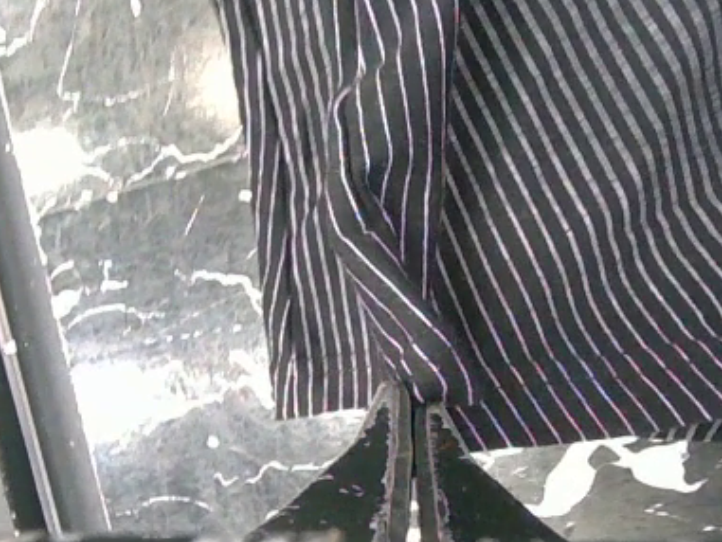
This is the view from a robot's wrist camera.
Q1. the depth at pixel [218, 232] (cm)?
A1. I'd say 25.5 cm.

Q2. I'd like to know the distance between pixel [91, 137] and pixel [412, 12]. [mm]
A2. Around 128 mm, point to point.

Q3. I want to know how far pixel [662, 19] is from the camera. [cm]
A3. Maybe 20.0 cm.

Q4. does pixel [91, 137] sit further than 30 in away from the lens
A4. no

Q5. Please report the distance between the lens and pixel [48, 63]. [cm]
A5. Roughly 27.7 cm.

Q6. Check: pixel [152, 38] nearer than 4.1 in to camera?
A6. no

